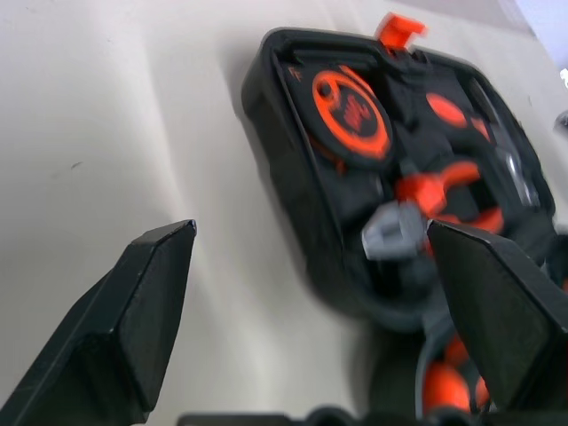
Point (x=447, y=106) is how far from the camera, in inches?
Point (x=447, y=106) sits about 9.0 inches away.
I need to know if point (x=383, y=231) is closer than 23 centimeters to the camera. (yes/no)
Yes.
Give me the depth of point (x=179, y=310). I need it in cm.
Estimated at 8.9 centimeters.
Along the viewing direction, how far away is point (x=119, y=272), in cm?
Approximately 6.8 centimeters.
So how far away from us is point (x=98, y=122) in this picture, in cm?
12.4 centimeters from the camera.
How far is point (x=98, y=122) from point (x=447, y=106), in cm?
Roughly 20.7 centimeters in a straight line.
